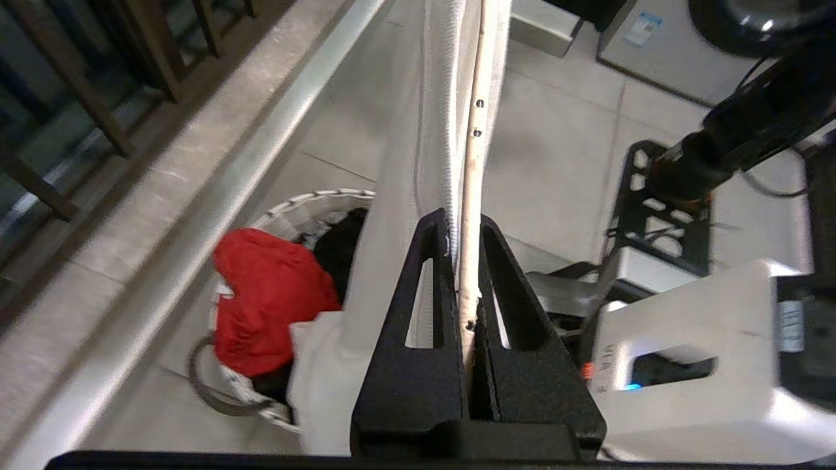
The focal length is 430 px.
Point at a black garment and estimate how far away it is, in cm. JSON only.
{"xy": [335, 247], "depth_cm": 70.1}
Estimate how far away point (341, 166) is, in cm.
117.4
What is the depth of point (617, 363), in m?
0.513
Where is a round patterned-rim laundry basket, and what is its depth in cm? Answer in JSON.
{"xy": [300, 219], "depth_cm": 75.2}
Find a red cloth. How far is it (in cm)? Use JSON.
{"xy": [279, 282], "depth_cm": 60.4}
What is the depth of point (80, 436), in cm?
73.9
